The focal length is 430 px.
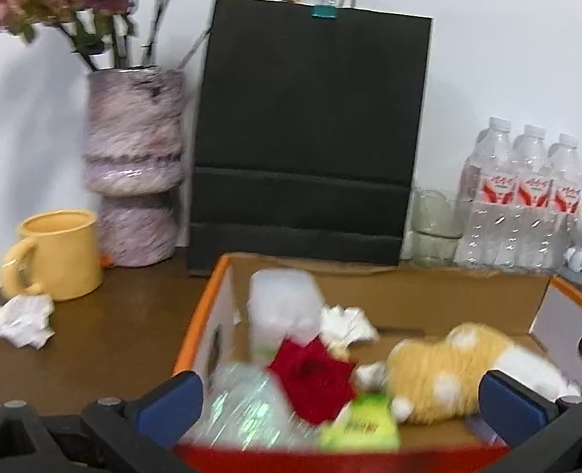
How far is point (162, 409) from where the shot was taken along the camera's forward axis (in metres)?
0.11

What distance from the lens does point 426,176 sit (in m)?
0.61

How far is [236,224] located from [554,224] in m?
0.47

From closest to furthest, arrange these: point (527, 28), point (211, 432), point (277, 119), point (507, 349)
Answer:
point (211, 432) → point (507, 349) → point (277, 119) → point (527, 28)

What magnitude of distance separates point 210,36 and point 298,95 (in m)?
0.12

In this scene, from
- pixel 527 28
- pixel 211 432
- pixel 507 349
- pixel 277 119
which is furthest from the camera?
pixel 527 28

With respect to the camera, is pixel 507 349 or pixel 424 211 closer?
pixel 507 349

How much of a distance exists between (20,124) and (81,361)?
17.73 inches

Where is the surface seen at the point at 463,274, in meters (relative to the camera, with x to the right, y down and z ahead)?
(0.162, 0.035, 0.388)

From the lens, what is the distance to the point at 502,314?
15.83 inches

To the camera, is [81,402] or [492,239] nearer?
[81,402]

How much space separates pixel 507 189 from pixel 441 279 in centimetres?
25.8

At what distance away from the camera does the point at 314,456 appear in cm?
16.8

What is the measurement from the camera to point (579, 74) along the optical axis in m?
0.55

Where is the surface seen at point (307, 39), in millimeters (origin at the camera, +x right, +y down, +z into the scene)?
(14, -222, 456)

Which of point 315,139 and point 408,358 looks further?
point 315,139

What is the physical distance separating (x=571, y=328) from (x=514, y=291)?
7.2 cm

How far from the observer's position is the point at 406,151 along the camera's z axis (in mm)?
479

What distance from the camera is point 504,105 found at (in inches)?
22.64

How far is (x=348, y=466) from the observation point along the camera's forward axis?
0.17 meters

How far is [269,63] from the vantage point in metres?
0.46

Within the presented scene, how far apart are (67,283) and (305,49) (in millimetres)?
363

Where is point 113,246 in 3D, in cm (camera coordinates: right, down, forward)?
(-22.4, 0.9, 51.7)
